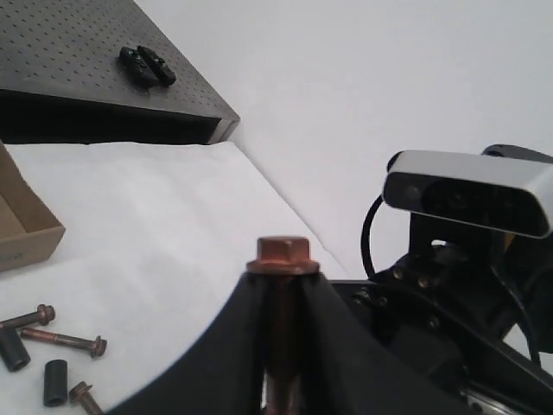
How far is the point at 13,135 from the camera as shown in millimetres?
611

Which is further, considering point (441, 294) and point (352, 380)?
point (441, 294)

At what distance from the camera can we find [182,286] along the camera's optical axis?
1.850 ft

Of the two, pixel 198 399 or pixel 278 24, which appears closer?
pixel 198 399

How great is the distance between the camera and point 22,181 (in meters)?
0.467

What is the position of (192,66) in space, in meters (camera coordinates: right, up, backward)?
(-0.208, 0.301, -1.050)

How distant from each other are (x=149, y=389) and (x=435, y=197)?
0.549ft

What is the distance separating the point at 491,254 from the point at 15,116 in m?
0.616

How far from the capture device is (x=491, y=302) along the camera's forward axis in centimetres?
20.3

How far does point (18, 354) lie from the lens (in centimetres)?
36.4

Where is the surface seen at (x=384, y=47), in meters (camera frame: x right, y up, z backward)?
(0.199, 0.263, -0.799)

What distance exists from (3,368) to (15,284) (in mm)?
88

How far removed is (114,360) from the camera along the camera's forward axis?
43.1cm

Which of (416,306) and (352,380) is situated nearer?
(352,380)

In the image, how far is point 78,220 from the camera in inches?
21.10

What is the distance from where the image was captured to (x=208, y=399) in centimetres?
6.2

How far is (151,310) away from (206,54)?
2.300 feet

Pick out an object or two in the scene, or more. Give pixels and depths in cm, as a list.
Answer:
- copper bolt (278, 252): 10.8 cm
